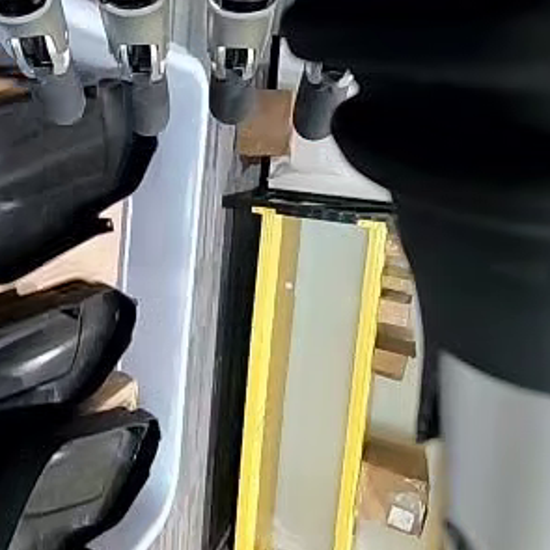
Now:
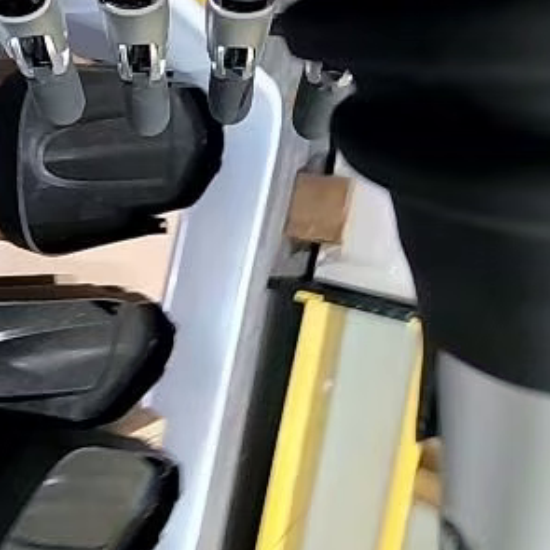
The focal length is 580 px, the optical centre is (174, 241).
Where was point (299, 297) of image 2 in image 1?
[255, 211]
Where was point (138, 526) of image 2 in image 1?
[128, 469]
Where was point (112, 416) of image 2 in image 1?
[90, 389]
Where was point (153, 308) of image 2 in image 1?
[113, 293]
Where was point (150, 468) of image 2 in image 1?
[129, 433]
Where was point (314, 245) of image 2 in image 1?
[263, 158]
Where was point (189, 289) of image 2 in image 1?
[142, 264]
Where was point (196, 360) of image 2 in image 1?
[159, 323]
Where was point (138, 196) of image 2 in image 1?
[80, 194]
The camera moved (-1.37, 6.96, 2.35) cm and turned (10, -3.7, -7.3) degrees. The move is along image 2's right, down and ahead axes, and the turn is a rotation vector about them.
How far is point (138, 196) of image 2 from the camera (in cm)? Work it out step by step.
Match in image 1: (80, 194)
Lens distortion: small
With the camera's turn undone = (80, 194) rotated by (-10, 3.7, 7.3) degrees = (118, 286)
Shift in y = 286 - 196 = 90 px
Pixels from centre = 286 - 241 = 45 px
Depth = (focal length * move down - pixels from centre * move ahead) / shift = (580 * 6.96 - 45 * 2.35) / 90 = (4036.8 - 105.75) / 90 = 3931.05 / 90 = 43.7 cm
